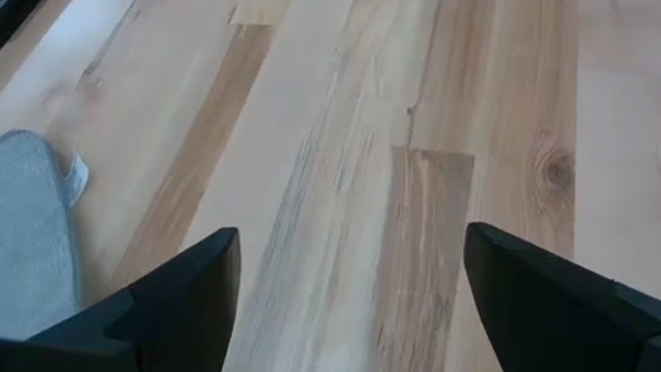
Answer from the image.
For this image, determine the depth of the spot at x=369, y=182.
The spot at x=369, y=182 sits about 23.6 cm away.

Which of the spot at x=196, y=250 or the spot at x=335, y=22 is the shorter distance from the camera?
I'd say the spot at x=196, y=250.

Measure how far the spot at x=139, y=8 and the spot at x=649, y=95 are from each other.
Somewhere around 33.1 cm.

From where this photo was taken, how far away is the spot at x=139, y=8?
Its depth is about 34.7 cm.

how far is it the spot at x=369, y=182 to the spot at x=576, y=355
About 16.9 cm apart.

